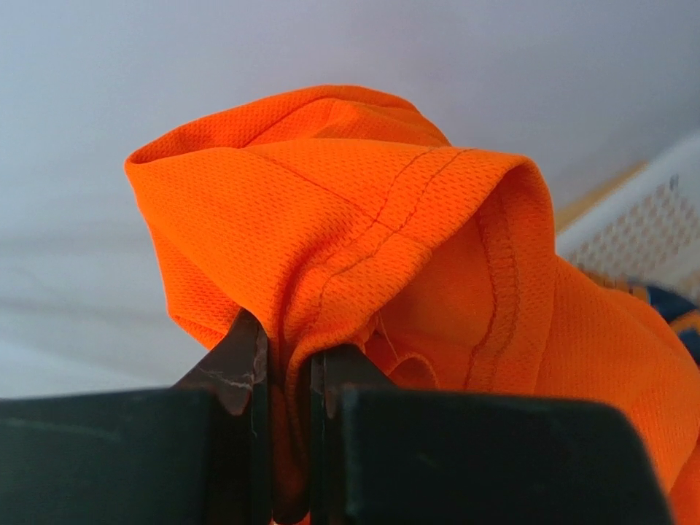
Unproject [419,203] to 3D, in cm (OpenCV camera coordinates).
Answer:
(1.5, -1.3, 10.4)

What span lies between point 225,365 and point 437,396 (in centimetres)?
5.6

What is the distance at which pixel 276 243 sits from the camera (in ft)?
0.335

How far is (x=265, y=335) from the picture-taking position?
0.324ft

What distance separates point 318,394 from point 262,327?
26 mm

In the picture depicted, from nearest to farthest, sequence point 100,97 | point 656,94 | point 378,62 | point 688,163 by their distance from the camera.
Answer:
point 100,97 < point 378,62 < point 688,163 < point 656,94

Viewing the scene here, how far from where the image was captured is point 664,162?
0.360m

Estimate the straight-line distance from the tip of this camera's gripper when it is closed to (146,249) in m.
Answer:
0.284

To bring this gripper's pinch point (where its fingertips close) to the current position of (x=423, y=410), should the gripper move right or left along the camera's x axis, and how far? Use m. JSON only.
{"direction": "right", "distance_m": 0.022}

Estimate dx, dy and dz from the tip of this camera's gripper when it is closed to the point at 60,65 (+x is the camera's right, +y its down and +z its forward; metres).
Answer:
(-0.146, -0.128, 0.098)

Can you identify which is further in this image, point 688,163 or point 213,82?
point 688,163

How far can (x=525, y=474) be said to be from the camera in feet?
0.106

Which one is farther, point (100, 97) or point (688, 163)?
point (688, 163)

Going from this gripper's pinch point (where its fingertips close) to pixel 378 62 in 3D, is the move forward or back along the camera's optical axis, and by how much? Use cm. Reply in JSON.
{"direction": "forward", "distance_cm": 16.1}

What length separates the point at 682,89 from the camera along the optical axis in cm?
41.6

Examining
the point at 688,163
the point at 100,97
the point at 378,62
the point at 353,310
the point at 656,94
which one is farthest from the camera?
the point at 656,94

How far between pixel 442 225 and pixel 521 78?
0.993 feet

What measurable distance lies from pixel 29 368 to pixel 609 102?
61.1 centimetres

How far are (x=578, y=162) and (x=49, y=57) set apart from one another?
43.5cm

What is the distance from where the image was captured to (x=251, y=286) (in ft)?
0.331

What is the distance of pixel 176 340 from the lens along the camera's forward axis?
19.96 inches

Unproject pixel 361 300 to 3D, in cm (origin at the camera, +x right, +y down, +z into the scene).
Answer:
(0.2, 0.8, 9.8)

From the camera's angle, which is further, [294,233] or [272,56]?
[272,56]

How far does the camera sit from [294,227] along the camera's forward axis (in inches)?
4.04

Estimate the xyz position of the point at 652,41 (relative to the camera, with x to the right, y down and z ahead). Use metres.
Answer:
(0.219, -0.162, 0.366)

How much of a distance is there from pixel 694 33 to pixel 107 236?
0.469 m

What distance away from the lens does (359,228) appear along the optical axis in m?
0.105
